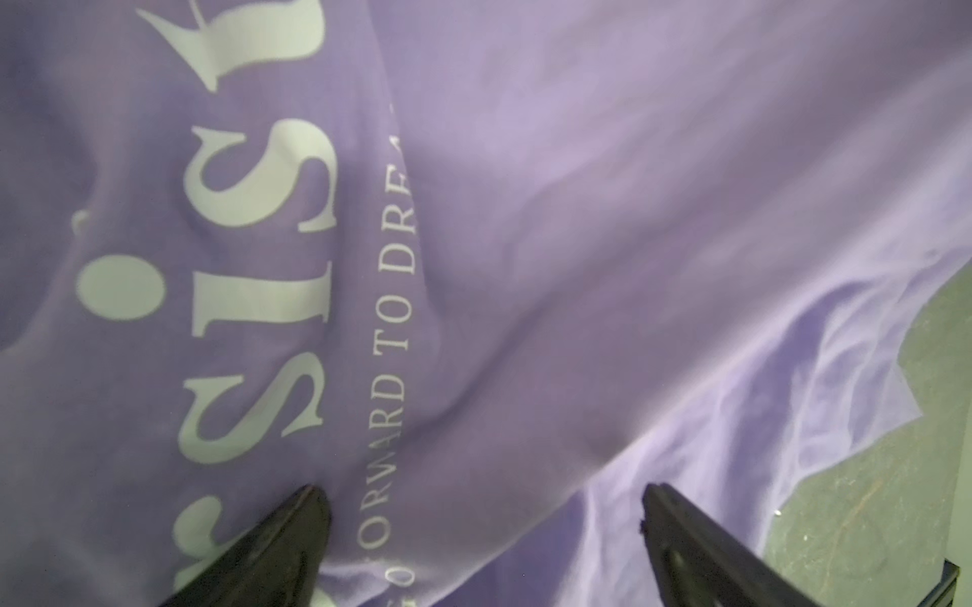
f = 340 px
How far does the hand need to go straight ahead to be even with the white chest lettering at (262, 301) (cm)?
approx. 1.2 cm
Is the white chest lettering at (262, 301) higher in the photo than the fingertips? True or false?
true
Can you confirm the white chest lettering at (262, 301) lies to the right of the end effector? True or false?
false
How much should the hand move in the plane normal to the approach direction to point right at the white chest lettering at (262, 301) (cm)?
5.4 cm to the left, then 5.2 cm up
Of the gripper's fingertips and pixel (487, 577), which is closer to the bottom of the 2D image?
pixel (487, 577)
